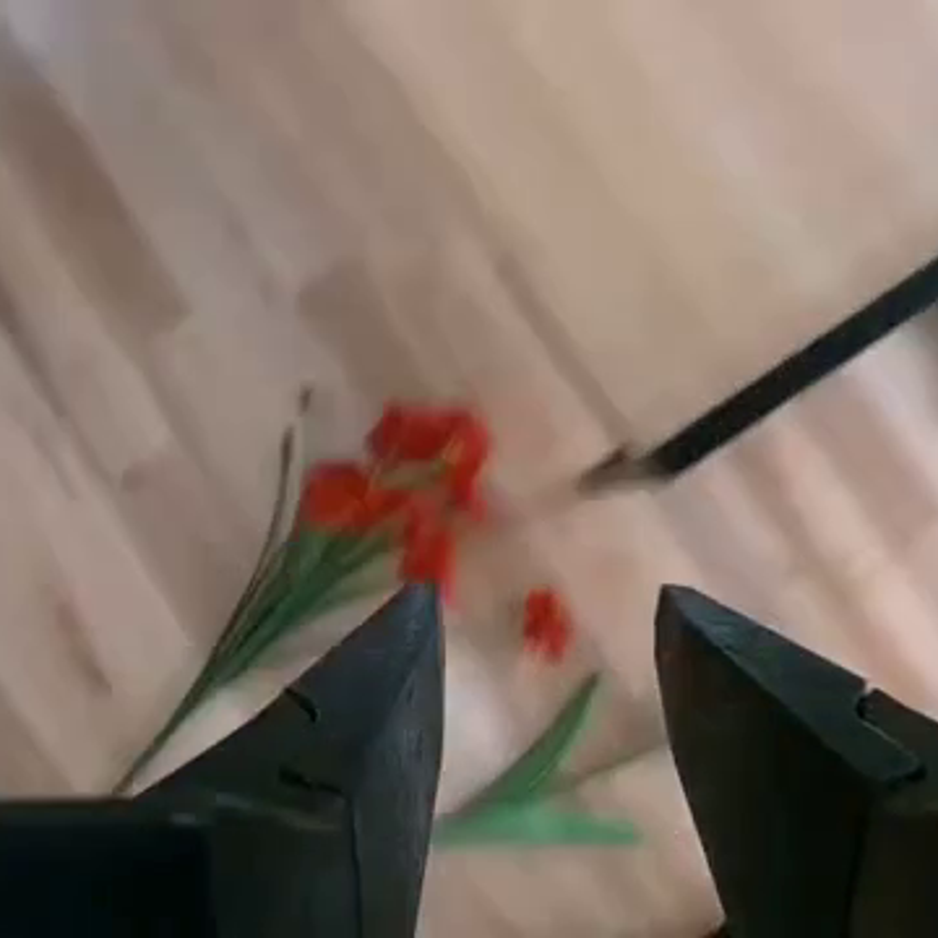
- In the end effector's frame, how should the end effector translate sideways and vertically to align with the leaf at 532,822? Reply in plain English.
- It's 0.5 in right and 9.3 in down in the gripper's frame.
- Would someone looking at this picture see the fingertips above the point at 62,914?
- Yes.
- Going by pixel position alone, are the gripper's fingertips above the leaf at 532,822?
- Yes.
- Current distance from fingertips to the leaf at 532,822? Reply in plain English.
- It's 12.6 in.
